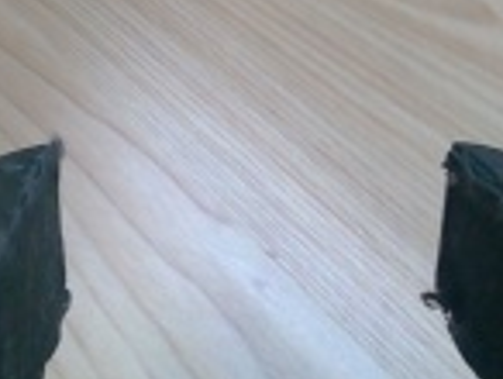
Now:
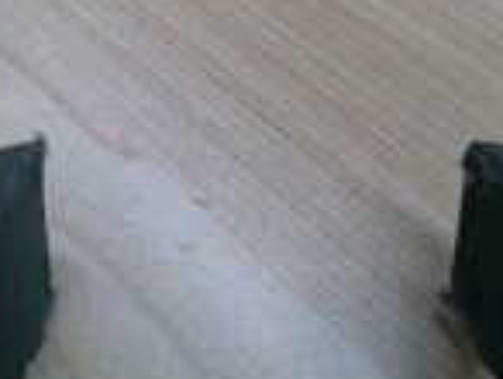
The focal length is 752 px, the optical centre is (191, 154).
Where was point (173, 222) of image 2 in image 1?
[251, 267]
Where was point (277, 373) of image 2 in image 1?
[314, 369]
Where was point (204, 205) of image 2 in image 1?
[272, 256]
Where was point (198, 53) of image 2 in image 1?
[273, 150]
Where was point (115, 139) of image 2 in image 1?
[214, 210]
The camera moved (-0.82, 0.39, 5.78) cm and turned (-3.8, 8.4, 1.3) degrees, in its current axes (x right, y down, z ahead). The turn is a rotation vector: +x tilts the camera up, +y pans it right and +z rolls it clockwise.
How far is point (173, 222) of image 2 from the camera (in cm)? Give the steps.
Same point in image 1: (251, 267)
Lens distortion: small
With the camera's turn undone = (251, 267) rotated by (3.8, -8.4, -1.3) degrees = (142, 216)
Shift in x = 142 − 173 = -31 px
Pixels from centre = 142 − 191 = -49 px
Depth = (focal length × move right − pixels from centre × move ahead) / shift = (752 × (-0.82) − (-49) × 5.78) / (-31) = (-616.64 − (-283.22)) / (-31) = -333.42 / (-31) = 10.8 cm
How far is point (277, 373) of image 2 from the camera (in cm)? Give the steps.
Same point in image 1: (314, 369)
Lens distortion: small
With the camera's turn undone = (314, 369) rotated by (3.8, -8.4, -1.3) degrees = (206, 312)
Shift in x = 206 − 277 = -71 px
Pixels from centre = 206 − 191 = 15 px
Depth = (focal length × move right − pixels from centre × move ahead) / shift = (752 × (-0.82) − 15 × 5.78) / (-71) = (-616.64 − 86.7) / (-71) = -703.34 / (-71) = 9.9 cm
